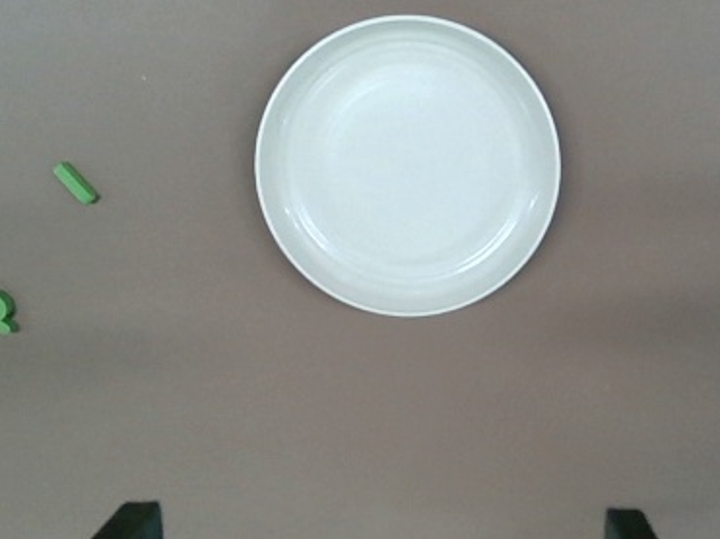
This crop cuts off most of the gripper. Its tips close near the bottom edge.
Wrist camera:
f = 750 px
How far must the jaws travel forward to reach the level of the plate at x=406, y=159? 14.1 inches in the pointing direction.
With a tolerance of 2 inches, is the gripper pointed at the plate at x=406, y=159? Nope
